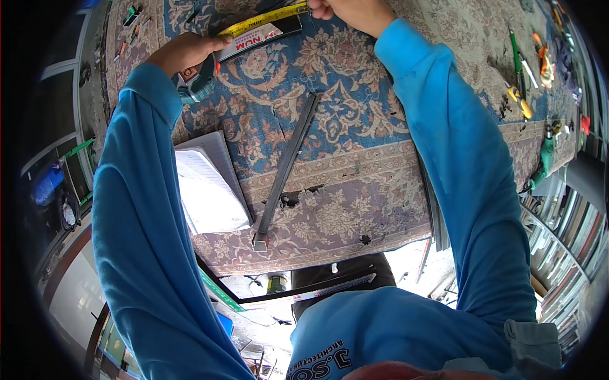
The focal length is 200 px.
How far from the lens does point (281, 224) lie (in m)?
0.376

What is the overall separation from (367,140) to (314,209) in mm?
158

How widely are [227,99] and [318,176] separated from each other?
0.204 meters

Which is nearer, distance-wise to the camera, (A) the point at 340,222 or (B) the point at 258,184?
(B) the point at 258,184

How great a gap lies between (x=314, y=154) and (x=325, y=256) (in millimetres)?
235

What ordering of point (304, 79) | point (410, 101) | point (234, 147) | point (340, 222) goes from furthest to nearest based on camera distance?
1. point (340, 222)
2. point (234, 147)
3. point (304, 79)
4. point (410, 101)

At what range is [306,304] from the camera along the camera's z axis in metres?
0.506

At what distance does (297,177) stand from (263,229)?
0.124 m

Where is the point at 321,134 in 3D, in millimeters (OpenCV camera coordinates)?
(-2, -84, 308)

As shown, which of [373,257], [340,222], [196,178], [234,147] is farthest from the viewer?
[373,257]

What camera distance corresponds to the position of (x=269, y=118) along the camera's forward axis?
0.945 ft

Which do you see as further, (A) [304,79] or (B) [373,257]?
(B) [373,257]

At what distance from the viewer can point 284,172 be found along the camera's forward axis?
0.324m

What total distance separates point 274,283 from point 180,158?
1426mm

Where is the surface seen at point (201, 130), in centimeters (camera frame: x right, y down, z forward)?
(-21.0, -9.7, 28.2)

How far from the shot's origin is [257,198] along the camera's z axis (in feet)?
1.141

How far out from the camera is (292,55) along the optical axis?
0.248 metres

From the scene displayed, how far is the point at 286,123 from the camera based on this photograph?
29.3 centimetres

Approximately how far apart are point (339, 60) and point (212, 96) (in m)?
0.213

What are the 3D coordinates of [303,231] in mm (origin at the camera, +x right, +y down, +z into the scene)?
(-39, 91, 387)

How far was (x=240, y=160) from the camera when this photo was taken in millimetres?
313

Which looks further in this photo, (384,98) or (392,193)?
(392,193)

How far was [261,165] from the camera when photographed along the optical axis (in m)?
0.322
